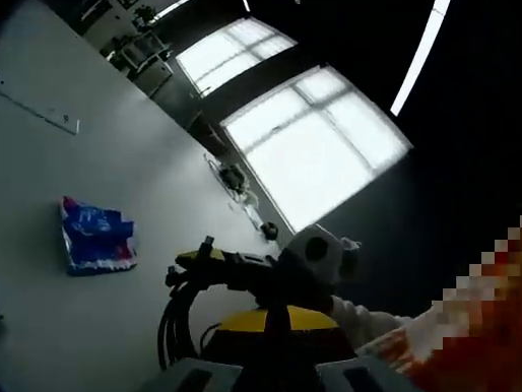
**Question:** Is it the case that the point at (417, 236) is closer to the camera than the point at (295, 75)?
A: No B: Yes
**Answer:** B

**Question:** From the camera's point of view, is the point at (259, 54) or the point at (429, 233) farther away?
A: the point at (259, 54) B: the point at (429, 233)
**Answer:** A

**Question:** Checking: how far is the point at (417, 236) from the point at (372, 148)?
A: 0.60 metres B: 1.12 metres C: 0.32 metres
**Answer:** B

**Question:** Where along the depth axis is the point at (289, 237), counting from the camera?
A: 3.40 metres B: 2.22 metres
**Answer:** B

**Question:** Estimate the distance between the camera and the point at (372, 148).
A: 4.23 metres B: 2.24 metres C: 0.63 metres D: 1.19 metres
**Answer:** B

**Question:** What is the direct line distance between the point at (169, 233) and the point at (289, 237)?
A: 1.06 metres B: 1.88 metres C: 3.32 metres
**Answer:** B

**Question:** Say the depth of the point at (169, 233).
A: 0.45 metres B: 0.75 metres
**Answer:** A

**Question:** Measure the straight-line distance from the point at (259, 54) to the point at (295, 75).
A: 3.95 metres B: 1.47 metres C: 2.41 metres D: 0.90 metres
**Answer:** D

